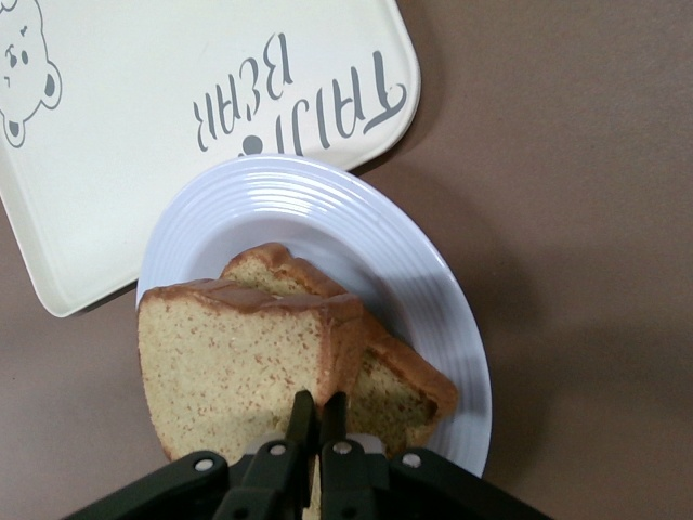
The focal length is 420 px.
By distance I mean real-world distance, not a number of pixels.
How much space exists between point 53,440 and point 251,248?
0.374 m

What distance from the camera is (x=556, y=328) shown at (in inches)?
7.10

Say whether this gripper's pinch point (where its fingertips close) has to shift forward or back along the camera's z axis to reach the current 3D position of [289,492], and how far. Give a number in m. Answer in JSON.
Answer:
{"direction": "back", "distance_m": 0.060}

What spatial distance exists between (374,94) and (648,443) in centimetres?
19.2

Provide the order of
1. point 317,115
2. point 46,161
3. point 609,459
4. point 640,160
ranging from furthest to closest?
point 46,161
point 317,115
point 609,459
point 640,160

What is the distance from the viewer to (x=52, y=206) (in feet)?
1.155

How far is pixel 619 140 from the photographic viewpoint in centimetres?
15.9

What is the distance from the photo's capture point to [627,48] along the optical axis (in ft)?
0.502

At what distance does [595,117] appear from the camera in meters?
0.161

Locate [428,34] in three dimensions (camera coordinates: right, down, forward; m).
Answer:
(0.035, -0.101, 0.185)

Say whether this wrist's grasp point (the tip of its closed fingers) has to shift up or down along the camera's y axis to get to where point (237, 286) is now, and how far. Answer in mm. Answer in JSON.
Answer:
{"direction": "up", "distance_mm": 48}

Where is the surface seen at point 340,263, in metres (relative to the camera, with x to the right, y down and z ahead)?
(-0.004, 0.001, 0.201)

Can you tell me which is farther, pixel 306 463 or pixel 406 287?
pixel 406 287

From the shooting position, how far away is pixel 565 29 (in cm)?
16.1

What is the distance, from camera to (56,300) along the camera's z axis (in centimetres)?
36.6

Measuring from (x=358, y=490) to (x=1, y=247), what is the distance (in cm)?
47.2

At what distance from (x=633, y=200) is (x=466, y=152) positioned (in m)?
0.068

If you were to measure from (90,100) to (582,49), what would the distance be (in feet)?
1.036

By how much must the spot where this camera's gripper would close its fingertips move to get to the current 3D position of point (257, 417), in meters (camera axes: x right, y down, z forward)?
(-0.028, 0.005, 0.011)

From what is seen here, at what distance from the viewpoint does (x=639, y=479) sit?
0.174 meters

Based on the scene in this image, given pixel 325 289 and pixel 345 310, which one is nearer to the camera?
pixel 345 310

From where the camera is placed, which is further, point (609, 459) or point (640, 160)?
point (609, 459)

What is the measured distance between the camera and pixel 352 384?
0.539ft

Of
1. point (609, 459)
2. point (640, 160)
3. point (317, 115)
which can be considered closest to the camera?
point (640, 160)

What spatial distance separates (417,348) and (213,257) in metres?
0.129

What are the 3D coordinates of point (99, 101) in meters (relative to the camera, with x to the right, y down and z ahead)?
(-0.180, -0.115, 0.299)

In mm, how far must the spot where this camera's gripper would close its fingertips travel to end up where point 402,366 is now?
37
